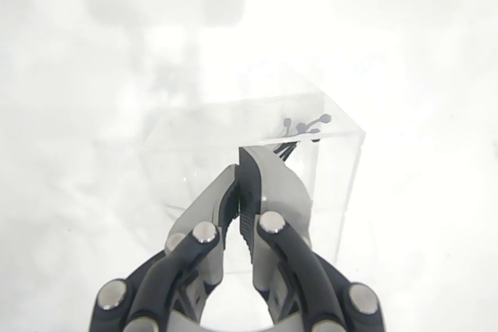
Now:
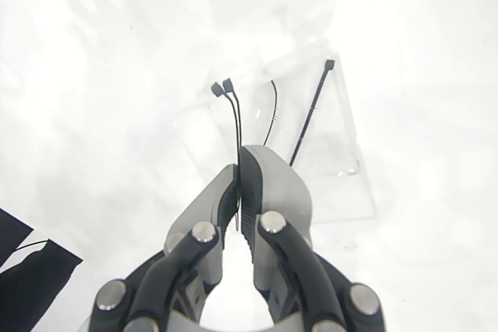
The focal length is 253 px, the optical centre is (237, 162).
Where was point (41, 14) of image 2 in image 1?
out of view
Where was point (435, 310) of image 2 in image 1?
[382, 271]
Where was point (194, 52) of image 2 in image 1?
[88, 18]
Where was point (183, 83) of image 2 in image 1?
[80, 64]
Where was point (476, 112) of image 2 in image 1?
[420, 80]
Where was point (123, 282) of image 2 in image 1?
on the gripper
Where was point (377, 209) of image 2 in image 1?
[333, 190]
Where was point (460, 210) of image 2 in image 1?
[403, 178]
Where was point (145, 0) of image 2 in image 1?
out of view
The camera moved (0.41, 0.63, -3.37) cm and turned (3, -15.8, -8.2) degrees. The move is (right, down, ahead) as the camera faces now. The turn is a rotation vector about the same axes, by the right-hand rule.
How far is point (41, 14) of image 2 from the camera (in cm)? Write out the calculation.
Same point in image 1: out of view, so can't triangulate
Depth: about 17.4 cm
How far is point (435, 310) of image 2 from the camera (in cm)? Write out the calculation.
Same point in image 1: (382, 271)
Lens distortion: small
Without the rotation = (382, 271) rotated by (-3, 15.8, 8.2) degrees = (477, 346)
Disparity in x = 477 - 435 = 42 px
Pixels from centre = 477 - 237 = 240 px
Depth = (focal length * move right - pixels from centre * move ahead) / disparity = (253 * 0.41 - 240 * (-3.37)) / 42 = (103.73 - (-808.8)) / 42 = 912.53 / 42 = 21.7 cm
